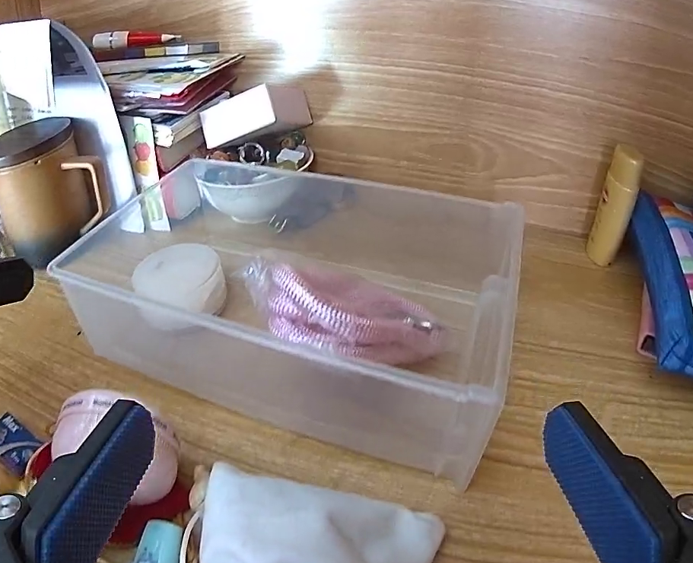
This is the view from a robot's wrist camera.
Q: distance camera point <447, 184>
Round it. Don't use digits.
A: seventeen inches
Q: Camera-to-point <79, 204> range? Round it. Don't use digits.
A: fourteen inches
Q: please estimate depth for point <71, 412>
Round it. Don't use digits.
A: seven inches
Q: Using depth, how far is point <79, 204> from point <371, 12>? Round it. Don't use digits.
A: twelve inches
